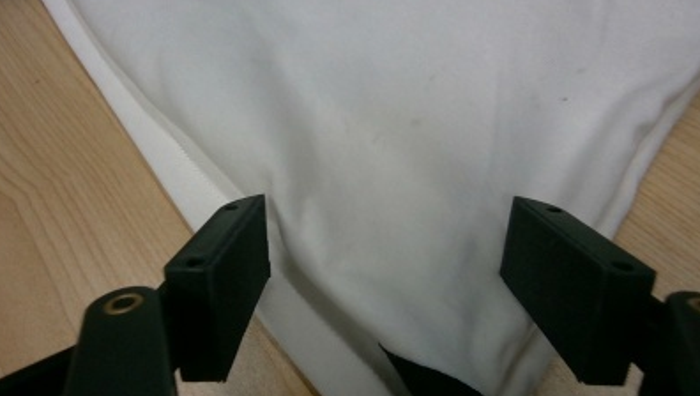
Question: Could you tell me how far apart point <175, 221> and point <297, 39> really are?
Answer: roughly 8.0 centimeters

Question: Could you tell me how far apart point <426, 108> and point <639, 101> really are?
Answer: roughly 6.2 centimeters

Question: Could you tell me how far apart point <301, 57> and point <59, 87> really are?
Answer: roughly 10.0 centimeters

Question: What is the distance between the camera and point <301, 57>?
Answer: roughly 14.1 centimeters

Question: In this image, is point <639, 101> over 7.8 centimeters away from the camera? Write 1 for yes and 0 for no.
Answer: 1

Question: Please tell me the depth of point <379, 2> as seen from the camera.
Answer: roughly 15.6 centimeters

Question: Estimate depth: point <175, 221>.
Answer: roughly 12.1 centimeters

